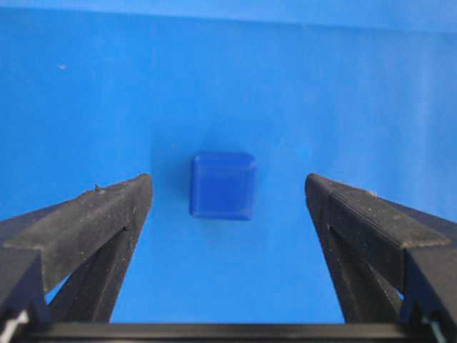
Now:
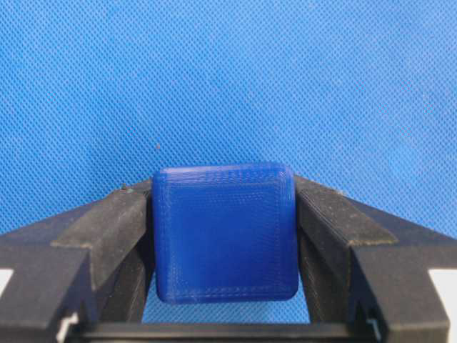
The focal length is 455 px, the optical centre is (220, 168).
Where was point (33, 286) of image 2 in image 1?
on the gripper
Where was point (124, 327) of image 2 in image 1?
on the gripper
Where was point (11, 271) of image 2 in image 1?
moved
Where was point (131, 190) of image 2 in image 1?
on the gripper
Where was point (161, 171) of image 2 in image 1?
moved
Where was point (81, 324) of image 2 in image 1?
on the gripper
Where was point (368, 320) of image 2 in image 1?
on the gripper
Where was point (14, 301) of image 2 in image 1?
on the gripper
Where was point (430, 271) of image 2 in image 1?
moved
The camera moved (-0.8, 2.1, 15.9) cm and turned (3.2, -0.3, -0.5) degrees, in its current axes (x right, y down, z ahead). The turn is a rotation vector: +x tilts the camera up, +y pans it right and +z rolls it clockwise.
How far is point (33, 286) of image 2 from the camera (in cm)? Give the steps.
Same point in image 1: it moves with the camera, so can't triangulate
Estimated depth ≈ 8.8 cm
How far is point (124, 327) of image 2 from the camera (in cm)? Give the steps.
Same point in image 1: it moves with the camera, so can't triangulate
Estimated depth ≈ 8.5 cm
